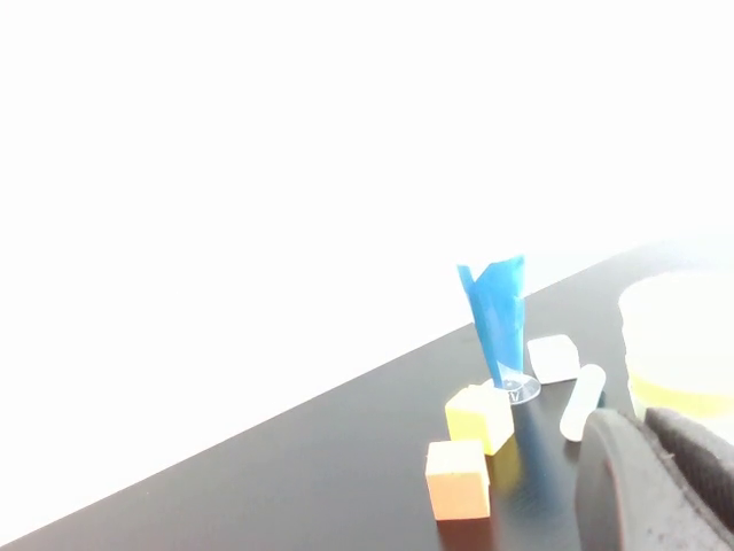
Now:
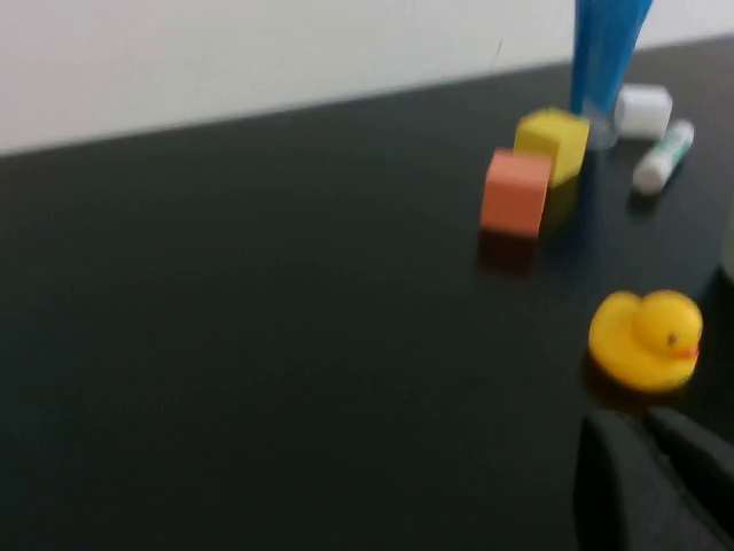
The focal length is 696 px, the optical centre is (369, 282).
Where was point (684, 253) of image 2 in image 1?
hidden
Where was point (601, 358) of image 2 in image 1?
out of view
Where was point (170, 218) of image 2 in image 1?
out of view
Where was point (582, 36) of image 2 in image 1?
[476, 314]
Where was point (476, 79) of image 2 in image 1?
[404, 360]
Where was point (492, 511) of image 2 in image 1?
out of view
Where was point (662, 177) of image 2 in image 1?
[585, 423]
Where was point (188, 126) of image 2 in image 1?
[146, 482]
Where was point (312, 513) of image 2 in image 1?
out of view
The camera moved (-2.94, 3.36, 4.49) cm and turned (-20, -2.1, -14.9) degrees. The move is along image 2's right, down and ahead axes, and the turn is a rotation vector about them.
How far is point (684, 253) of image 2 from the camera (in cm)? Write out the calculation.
In image 1: hidden, so can't triangulate
Estimated depth: about 41.1 cm
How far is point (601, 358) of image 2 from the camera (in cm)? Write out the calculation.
In image 1: out of view, so can't triangulate
Estimated depth: about 32.9 cm
